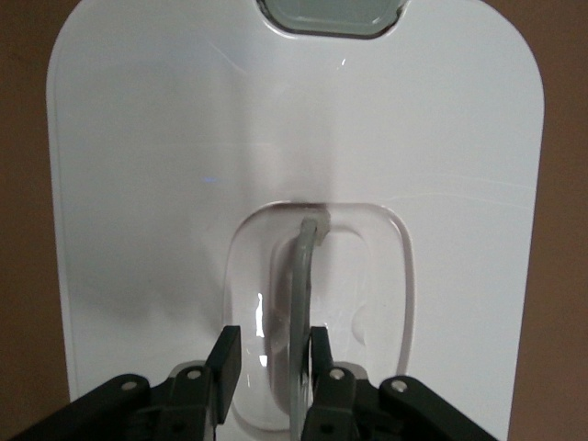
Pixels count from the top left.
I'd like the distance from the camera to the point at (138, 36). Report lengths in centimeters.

The range from the camera to the point at (138, 36) is 14.0 cm.

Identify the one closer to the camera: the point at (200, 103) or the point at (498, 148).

Between the point at (498, 148) and the point at (200, 103), the nearer to the camera turns out to be the point at (200, 103).

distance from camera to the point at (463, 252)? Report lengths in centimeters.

The estimated depth of the point at (463, 252) from the camera is 18.5 cm.

